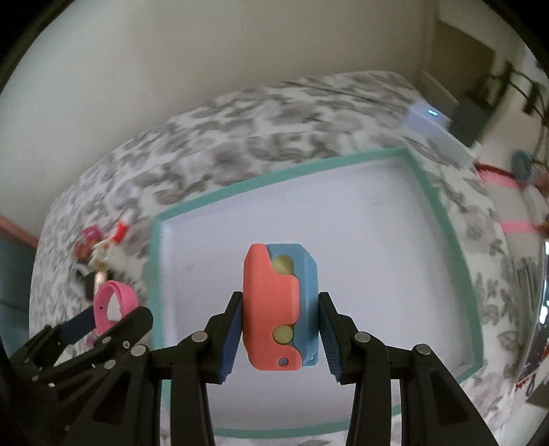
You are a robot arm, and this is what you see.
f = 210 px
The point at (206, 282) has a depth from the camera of 202 millimetres.
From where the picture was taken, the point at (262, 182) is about 204 millimetres away.
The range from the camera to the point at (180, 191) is 259 millimetres.
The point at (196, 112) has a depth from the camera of 335 millimetres.
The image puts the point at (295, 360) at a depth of 98 millimetres.
